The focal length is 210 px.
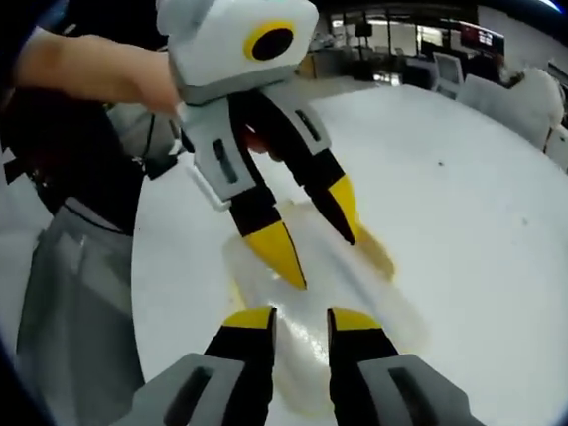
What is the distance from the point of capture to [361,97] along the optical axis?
64.2cm

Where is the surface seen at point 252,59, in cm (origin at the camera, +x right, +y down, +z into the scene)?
(-1.6, -7.4, 8.1)

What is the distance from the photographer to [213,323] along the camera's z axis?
20.7 centimetres

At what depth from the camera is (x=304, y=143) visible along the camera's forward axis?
0.431 feet

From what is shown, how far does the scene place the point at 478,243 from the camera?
19.1 cm

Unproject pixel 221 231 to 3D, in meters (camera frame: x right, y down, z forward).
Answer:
(-0.093, 0.028, 0.305)

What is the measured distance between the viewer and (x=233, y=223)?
12.27 inches

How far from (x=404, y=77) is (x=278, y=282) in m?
4.627

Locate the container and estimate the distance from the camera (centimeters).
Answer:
(369, 296), 19.4 centimeters

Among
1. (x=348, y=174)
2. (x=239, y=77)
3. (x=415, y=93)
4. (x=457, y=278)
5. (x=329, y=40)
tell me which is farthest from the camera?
(x=329, y=40)

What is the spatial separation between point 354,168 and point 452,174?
19.4cm

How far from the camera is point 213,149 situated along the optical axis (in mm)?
106

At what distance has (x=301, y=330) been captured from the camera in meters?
0.187

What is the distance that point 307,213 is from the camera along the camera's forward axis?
295mm

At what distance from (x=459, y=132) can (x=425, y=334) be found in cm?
53.6

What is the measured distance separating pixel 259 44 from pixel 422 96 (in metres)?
0.883

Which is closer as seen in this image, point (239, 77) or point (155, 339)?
point (239, 77)

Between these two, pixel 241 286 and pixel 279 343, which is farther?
pixel 241 286
